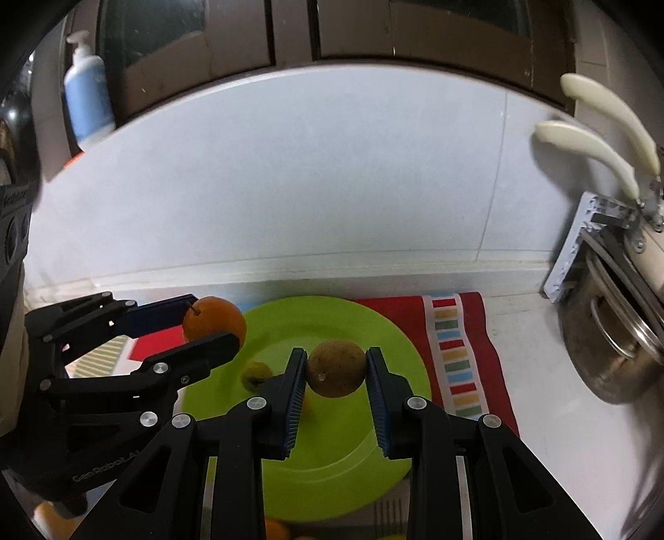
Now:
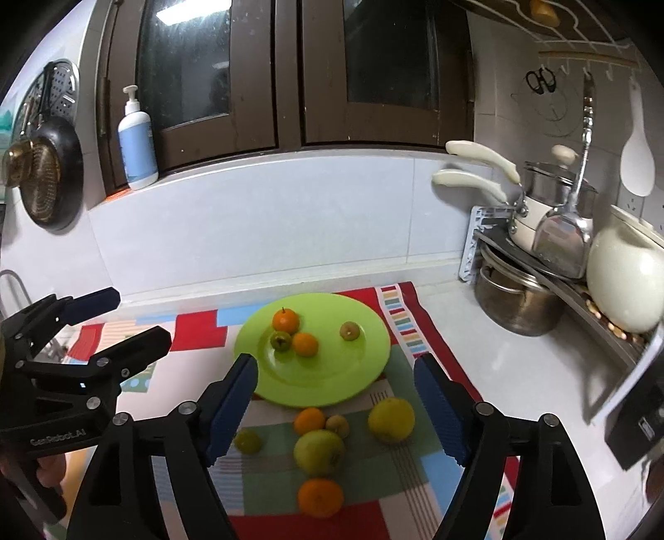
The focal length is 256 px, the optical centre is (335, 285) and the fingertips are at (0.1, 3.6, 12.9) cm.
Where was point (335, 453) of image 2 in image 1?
out of view
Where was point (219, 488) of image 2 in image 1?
out of view
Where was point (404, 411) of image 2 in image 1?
out of view
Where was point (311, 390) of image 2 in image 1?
[282, 486]
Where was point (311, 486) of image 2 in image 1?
out of view
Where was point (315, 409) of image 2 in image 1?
[278, 524]
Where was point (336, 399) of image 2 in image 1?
[319, 516]
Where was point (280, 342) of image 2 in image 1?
[255, 383]
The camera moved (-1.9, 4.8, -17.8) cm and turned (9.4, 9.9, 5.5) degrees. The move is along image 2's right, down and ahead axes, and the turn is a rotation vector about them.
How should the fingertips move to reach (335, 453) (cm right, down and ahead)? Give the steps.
Same point in image 1: out of view, so can't triangulate
Estimated depth: about 20.0 cm
Right of the camera: about 0.0 cm
Down from the camera: about 15.5 cm
Offset = (right, down, depth) - fingertips = (0.0, 15.5, 20.0) - (0.1, 3.6, 12.9) = (-0.1, 11.9, 7.1) cm
Would closing now pinch that exact spot? no
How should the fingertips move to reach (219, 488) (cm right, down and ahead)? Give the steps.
Same point in image 1: out of view, so can't triangulate
Estimated depth: about 18.5 cm
Right of the camera: about -12.2 cm
Down from the camera: about 21.3 cm
Offset = (right, down, depth) - fingertips = (-12.2, 21.3, 18.5) - (0.1, 3.6, 12.9) = (-12.3, 17.7, 5.6) cm
Would closing now pinch that exact spot? no
